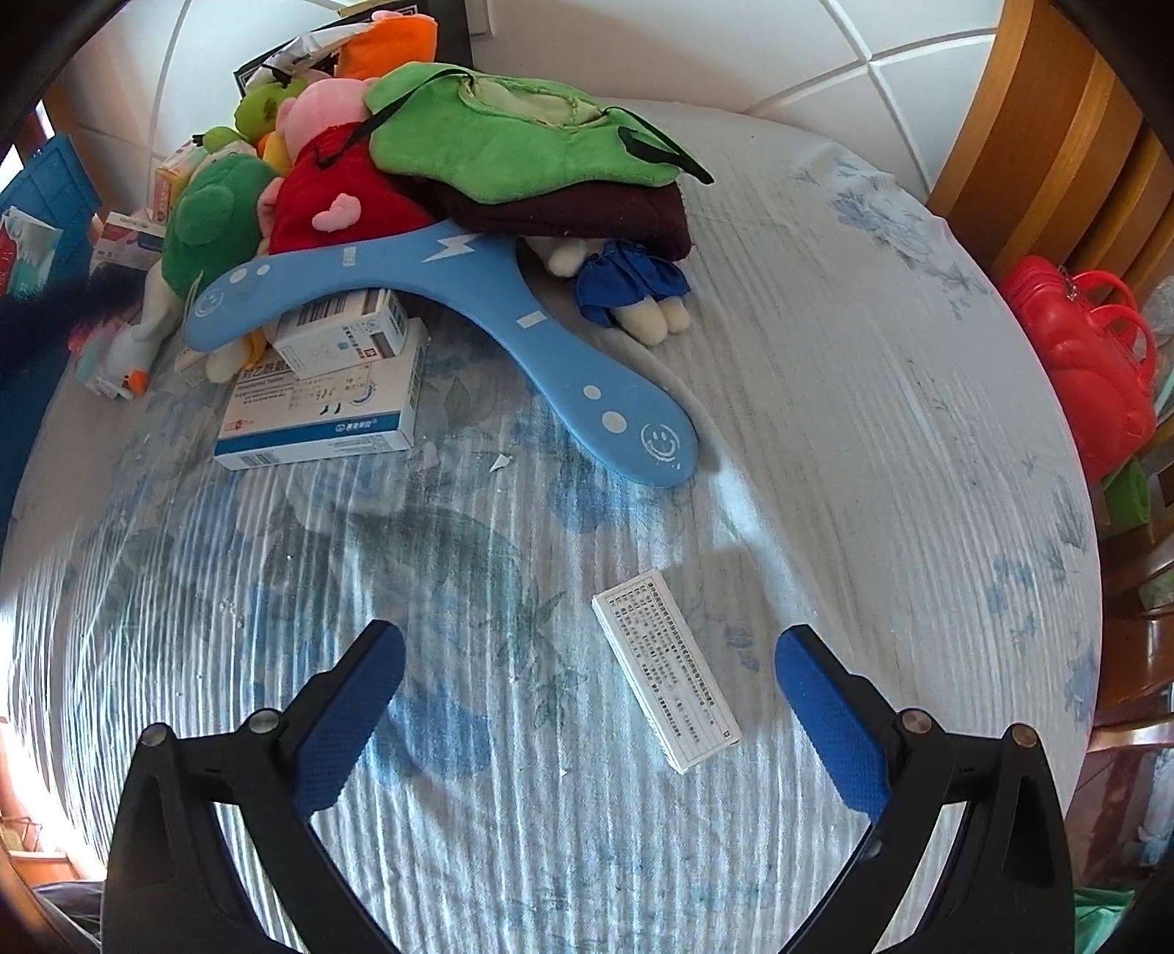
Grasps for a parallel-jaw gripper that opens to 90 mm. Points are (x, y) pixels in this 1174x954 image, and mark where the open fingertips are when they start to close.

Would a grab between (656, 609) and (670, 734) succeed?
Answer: No

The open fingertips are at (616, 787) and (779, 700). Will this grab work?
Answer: Yes

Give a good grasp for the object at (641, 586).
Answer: [[605, 701], [718, 641]]

